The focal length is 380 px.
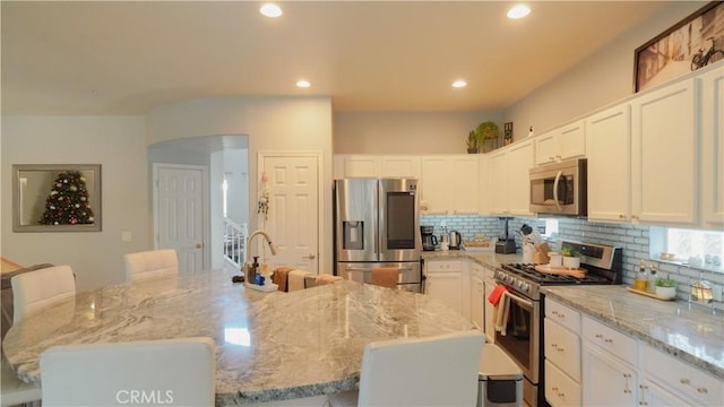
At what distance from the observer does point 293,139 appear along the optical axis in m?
4.36

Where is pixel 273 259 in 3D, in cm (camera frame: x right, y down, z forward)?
(-101, 64, 436)

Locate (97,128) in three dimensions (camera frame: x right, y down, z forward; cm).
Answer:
(-362, -103, 524)

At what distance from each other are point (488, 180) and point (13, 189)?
626 centimetres

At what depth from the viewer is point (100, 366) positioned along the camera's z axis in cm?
105

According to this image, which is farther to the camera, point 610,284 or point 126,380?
point 610,284

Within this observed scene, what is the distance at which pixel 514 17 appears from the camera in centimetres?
252

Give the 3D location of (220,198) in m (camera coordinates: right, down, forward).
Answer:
(-2.29, -0.08, 6.16)

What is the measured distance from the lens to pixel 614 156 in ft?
8.09

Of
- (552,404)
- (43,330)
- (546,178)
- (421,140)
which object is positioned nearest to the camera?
(43,330)

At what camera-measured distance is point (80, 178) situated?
17.1 feet

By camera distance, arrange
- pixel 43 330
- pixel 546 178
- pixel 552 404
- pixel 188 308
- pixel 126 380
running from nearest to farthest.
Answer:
pixel 126 380 < pixel 43 330 < pixel 188 308 < pixel 552 404 < pixel 546 178

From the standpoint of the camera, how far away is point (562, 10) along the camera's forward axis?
245 cm

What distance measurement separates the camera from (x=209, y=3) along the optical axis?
233cm

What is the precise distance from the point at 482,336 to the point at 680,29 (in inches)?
95.7

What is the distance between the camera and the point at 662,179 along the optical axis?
6.88ft

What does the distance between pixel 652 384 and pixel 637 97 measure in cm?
159

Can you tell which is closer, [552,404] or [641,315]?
[641,315]

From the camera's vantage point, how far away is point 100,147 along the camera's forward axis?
525cm

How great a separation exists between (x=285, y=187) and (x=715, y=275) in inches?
144

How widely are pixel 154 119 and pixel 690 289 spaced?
219 inches

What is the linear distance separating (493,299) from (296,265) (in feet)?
7.05

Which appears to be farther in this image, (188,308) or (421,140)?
(421,140)
